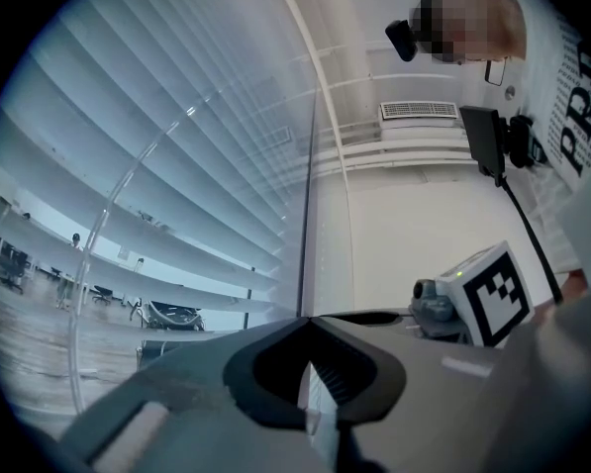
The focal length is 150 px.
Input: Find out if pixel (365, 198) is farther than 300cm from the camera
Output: no
